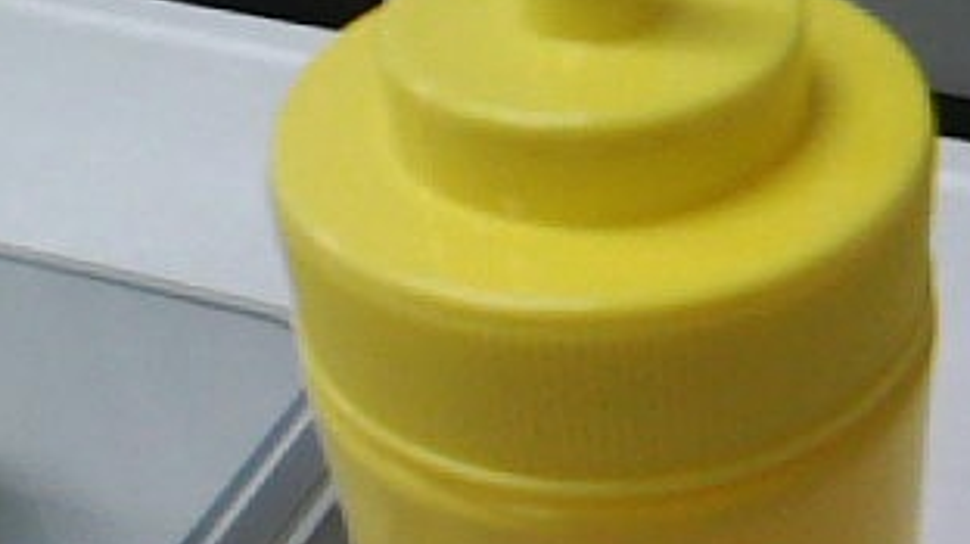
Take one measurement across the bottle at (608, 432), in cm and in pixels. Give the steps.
Real span ≈ 5.7 cm
Edge pixels: (321, 432), (928, 432)
Span in the image = 928 − 321 = 607 px
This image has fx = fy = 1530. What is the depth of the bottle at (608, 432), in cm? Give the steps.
Distance from the camera = focal length × real span / span in the image = 1530 × 5.7 / 607 = 14.4 cm
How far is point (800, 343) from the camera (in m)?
0.12
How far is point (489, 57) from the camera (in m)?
0.13
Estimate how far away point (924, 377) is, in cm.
14.4
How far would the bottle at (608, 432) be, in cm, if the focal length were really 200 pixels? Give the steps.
Distance from the camera = focal length × real span / span in the image = 200 × 5.7 / 607 = 1.9 cm
